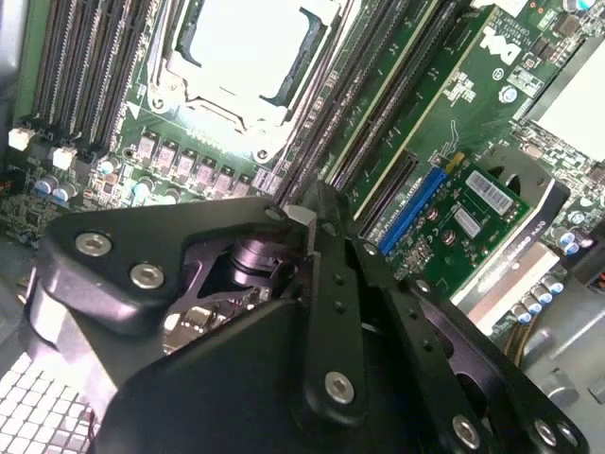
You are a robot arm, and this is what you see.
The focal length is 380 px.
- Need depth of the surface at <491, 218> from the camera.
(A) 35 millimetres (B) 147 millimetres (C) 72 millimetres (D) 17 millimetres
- (B)
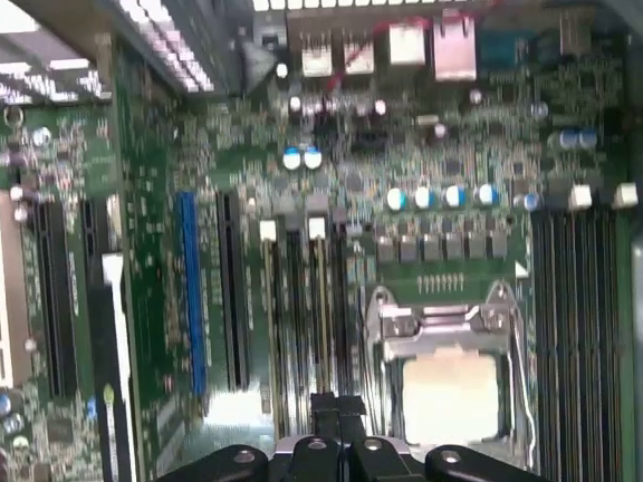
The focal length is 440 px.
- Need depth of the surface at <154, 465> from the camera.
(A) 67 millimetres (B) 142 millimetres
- (B)
